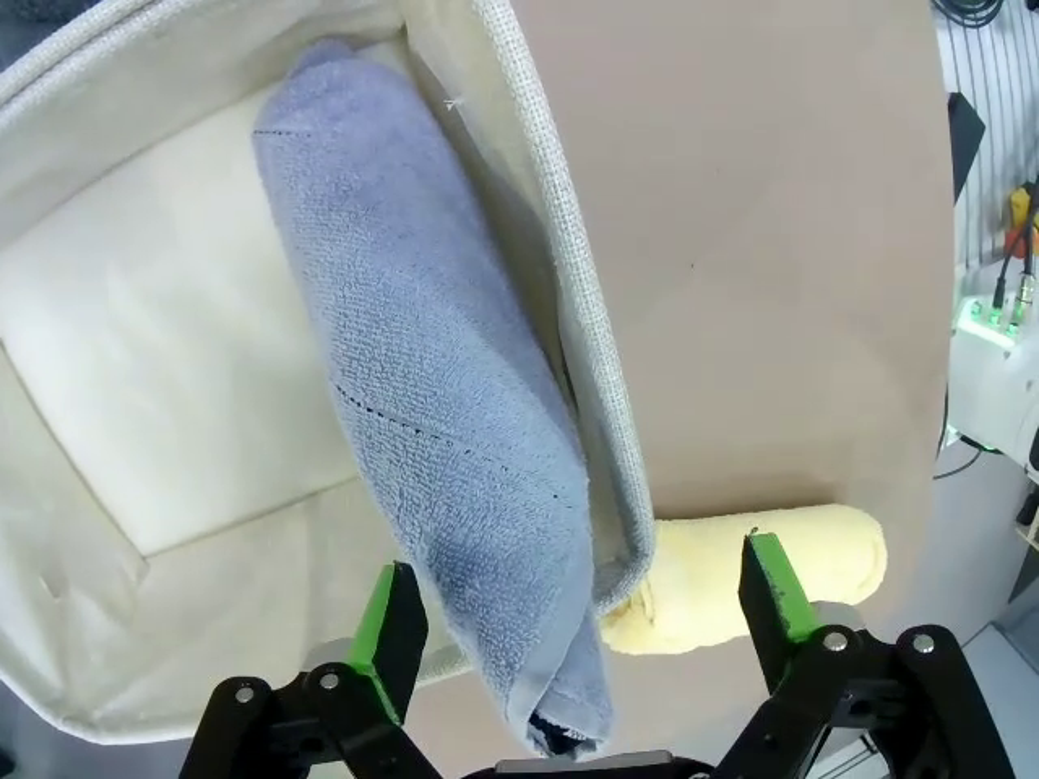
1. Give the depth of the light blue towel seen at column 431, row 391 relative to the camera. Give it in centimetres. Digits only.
16.3
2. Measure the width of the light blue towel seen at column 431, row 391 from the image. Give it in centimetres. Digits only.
6.5
